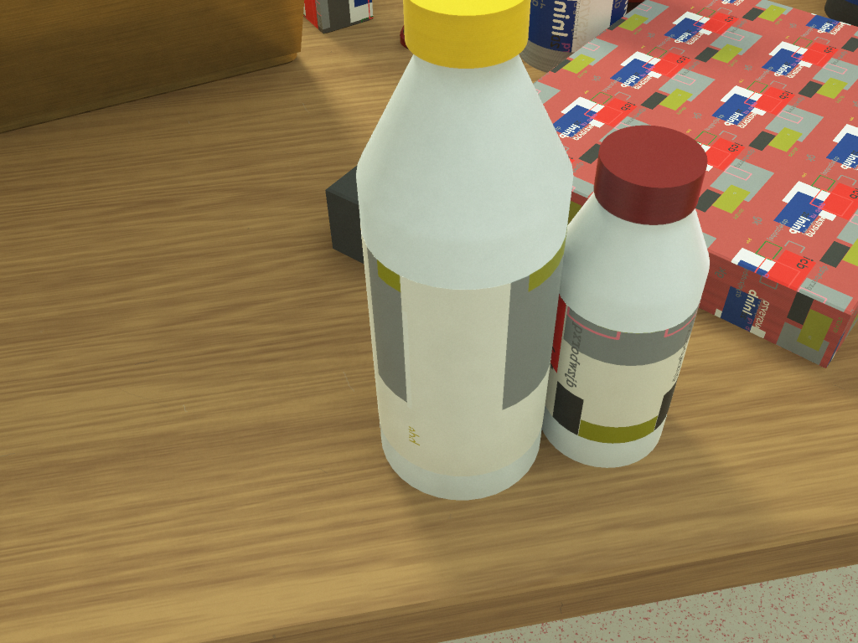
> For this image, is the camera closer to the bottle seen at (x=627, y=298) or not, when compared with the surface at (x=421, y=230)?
no
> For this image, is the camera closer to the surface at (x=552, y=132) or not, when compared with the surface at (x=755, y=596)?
yes
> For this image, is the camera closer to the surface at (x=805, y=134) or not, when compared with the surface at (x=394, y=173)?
no
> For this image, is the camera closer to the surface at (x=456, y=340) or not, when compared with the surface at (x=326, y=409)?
yes
